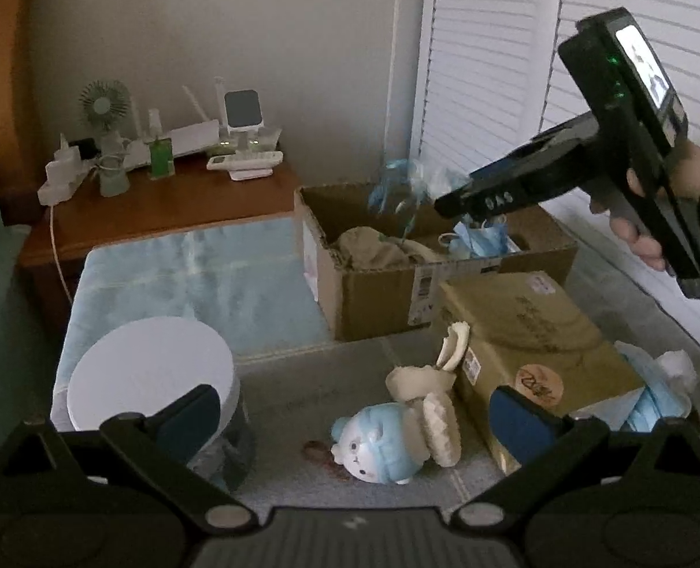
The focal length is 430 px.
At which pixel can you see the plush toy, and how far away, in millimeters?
[383,449], 212 millimeters

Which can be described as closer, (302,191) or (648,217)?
(648,217)

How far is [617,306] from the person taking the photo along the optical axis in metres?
0.364

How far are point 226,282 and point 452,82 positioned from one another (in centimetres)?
67.0

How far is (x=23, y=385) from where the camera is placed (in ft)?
1.635

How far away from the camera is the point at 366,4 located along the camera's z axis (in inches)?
32.58

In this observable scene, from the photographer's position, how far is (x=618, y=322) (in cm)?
34.3

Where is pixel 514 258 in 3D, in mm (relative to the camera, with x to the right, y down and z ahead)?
(129, -20, 323)

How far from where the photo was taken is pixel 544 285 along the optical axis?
298mm

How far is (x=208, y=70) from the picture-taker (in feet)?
2.670

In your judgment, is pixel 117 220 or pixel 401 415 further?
pixel 117 220

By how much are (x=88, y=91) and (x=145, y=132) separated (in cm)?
25.4

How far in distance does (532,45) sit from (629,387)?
50.2 centimetres

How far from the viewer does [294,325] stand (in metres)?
0.344

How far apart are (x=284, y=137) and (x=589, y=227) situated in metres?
0.715

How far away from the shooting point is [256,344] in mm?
325

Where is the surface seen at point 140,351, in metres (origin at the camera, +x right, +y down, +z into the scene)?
(-0.117, 0.037, 0.219)

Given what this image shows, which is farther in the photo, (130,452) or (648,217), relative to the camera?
(648,217)
